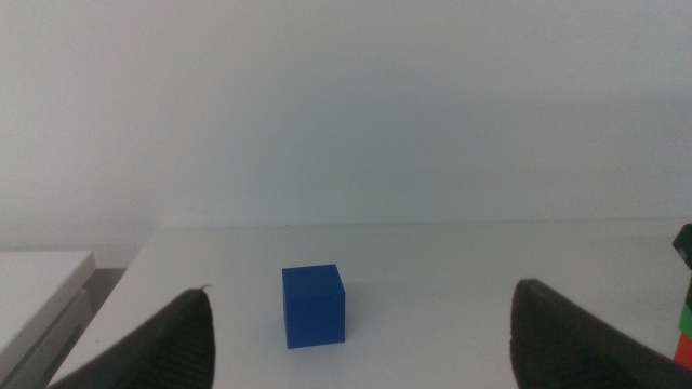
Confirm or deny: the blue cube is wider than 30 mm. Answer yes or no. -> yes
